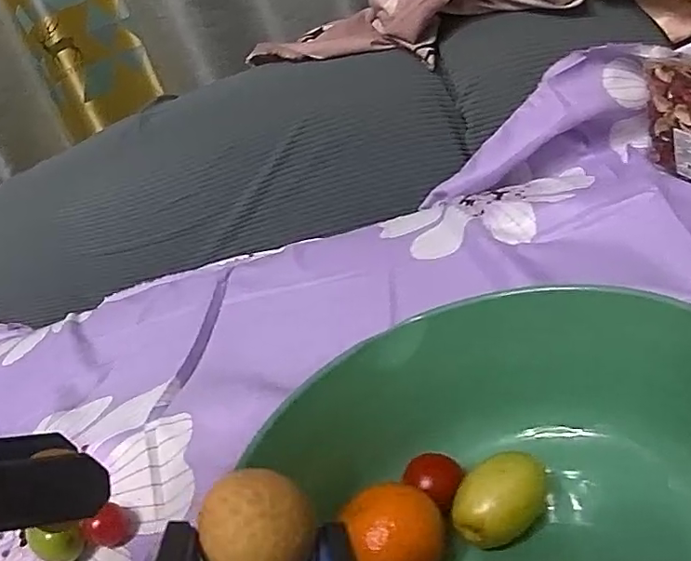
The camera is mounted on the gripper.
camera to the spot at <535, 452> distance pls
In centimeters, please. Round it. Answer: 25 centimeters
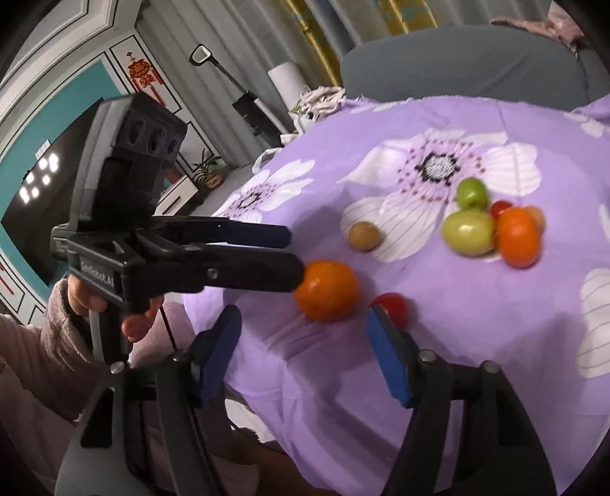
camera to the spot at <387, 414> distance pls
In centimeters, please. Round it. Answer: 9 centimeters
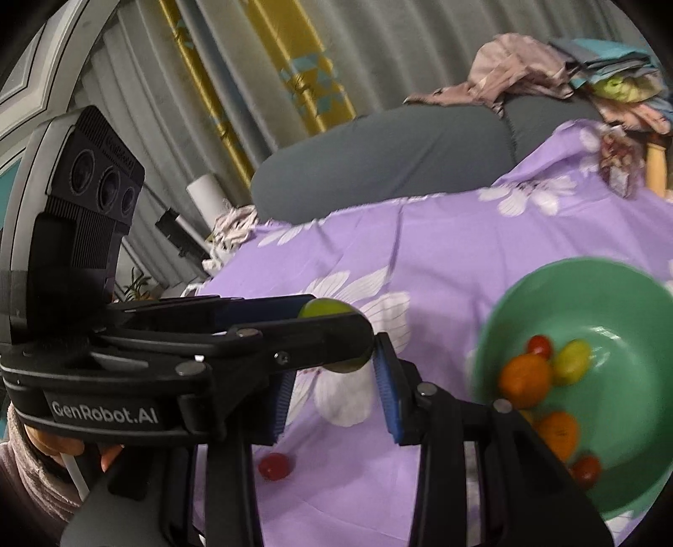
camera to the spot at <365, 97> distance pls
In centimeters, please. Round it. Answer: 85 centimeters
